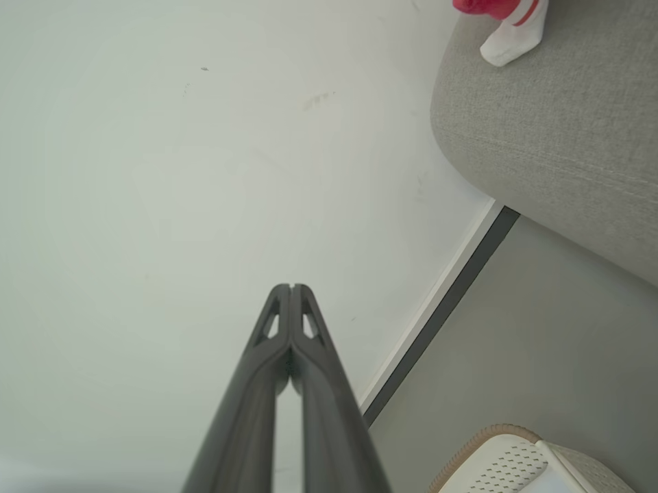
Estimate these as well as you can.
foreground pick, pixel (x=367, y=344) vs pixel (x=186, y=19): pixel (x=186, y=19)
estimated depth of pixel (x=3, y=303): 21 inches
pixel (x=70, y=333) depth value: 23 inches
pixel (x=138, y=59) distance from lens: 18 inches
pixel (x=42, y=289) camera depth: 22 inches
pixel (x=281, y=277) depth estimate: 25 inches
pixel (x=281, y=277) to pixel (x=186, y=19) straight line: 16 inches
